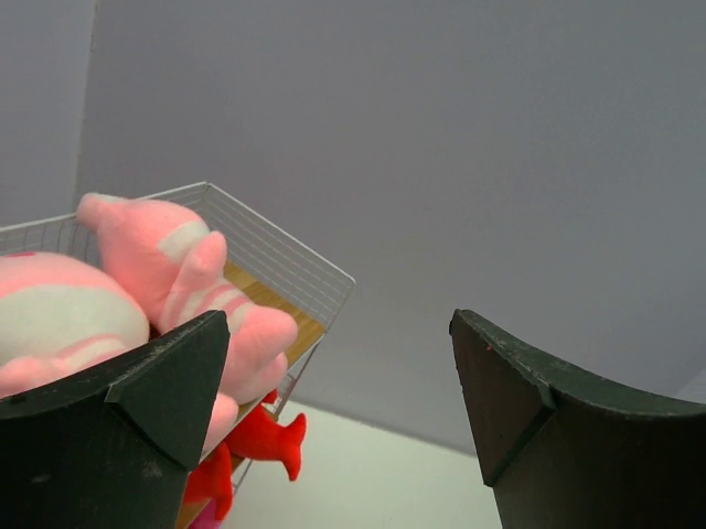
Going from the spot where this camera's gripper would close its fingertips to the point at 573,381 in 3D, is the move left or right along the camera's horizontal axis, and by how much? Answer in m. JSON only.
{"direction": "right", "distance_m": 0.048}

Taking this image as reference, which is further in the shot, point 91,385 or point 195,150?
point 195,150

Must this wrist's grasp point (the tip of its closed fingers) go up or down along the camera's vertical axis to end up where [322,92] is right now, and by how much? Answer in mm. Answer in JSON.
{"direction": "up", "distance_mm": 259}

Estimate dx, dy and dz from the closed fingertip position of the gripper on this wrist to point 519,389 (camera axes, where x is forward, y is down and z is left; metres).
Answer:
(-0.058, 0.009, -0.041)

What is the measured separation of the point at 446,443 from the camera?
996mm

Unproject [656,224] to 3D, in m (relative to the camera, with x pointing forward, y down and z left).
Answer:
(0.689, -0.075, -0.485)

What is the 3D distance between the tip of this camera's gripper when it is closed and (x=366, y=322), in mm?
658

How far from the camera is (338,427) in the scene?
909mm

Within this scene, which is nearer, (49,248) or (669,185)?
(49,248)

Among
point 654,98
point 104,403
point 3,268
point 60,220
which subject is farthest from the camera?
point 654,98

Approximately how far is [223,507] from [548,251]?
23.84 inches

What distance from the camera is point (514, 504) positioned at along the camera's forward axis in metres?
0.10

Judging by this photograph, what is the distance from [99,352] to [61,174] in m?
0.49

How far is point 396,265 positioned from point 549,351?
36.7cm

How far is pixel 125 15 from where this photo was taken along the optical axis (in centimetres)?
53.0

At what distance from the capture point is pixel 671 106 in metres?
0.58

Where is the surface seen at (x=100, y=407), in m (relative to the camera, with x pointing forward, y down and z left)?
(0.077, 0.025, 0.046)

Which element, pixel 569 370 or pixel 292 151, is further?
pixel 292 151

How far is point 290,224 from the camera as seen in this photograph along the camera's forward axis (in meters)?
0.69

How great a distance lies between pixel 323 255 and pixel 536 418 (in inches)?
25.52

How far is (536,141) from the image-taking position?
2.022ft

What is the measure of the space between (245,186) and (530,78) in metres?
0.43

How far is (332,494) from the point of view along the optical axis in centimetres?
77.9

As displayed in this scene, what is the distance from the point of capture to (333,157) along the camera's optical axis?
24.92 inches

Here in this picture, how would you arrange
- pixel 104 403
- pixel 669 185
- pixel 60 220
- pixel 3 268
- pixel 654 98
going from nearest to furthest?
pixel 104 403 → pixel 3 268 → pixel 60 220 → pixel 654 98 → pixel 669 185

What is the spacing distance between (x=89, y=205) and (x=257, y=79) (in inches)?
13.24

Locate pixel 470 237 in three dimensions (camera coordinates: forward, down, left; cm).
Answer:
(70.5, -5.4, -18.7)
